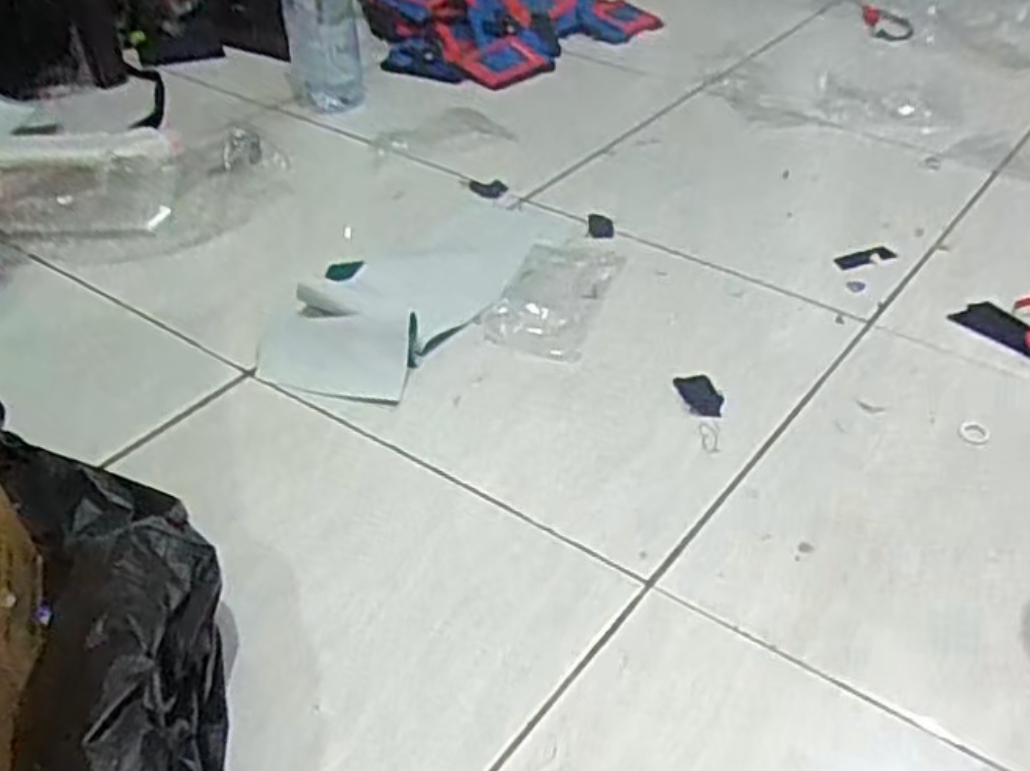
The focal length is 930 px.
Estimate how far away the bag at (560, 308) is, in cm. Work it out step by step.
Opposite edges: (586, 239), (530, 355)
Physical size ~ 12.0 cm
Size in the image = sqrt((586 - 530)**2 + (355 - 239)**2) = 129 px
Distance = focal length * physical size / size in the image = 930 * 12.0 / 129 = 86.5 cm
